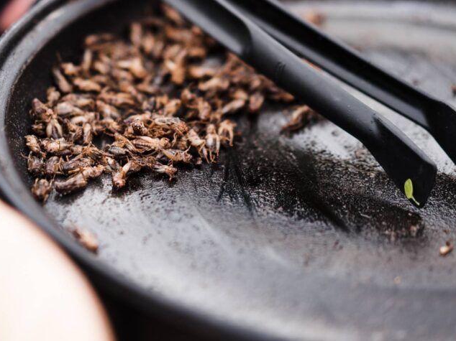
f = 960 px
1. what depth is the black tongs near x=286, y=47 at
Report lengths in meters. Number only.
0.520
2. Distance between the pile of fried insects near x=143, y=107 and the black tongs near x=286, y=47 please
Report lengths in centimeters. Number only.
8.5
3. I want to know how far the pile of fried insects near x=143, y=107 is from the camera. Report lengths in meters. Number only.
0.532
